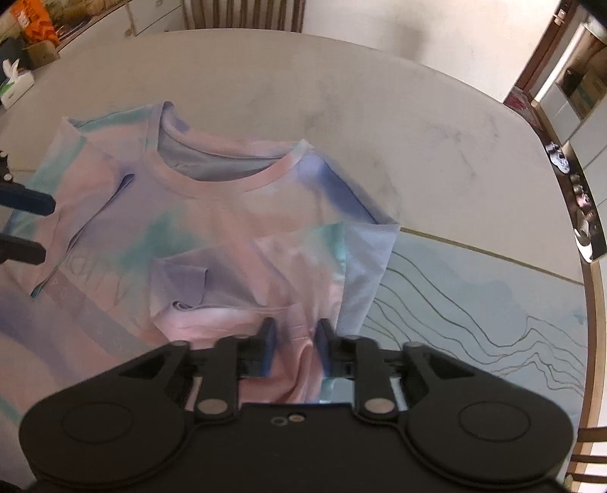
depth of the spot at pixel (412, 264)
Answer in centimetres.
=> Relative to the camera, the spot at pixel (412, 264) sits at a depth of 19.3 cm.
What's the distance to the spot at pixel (182, 128) from the camera position, in centimetres?
=> The photo places the spot at pixel (182, 128) at a depth of 22.8 cm.
Give the depth of the spot at pixel (153, 95) relative to the camera. Answer in centimetres.
=> The estimated depth of the spot at pixel (153, 95) from the camera is 24.7 cm.
Is the spot at pixel (219, 240) more distant from the camera than 30 cm?
=> No.
Give the depth of the spot at pixel (351, 89) relative to the camera. Answer in centimetres.
=> From the viewpoint of this photo, the spot at pixel (351, 89) is 25.9 cm away.
Is the spot at pixel (203, 58) located more distant from the camera compared to the spot at pixel (502, 376)?
=> Yes.
Can you measure the spot at pixel (153, 95) to the spot at pixel (203, 58), in centimetres?
=> The distance separating the spot at pixel (153, 95) and the spot at pixel (203, 58) is roughly 8.7 cm.
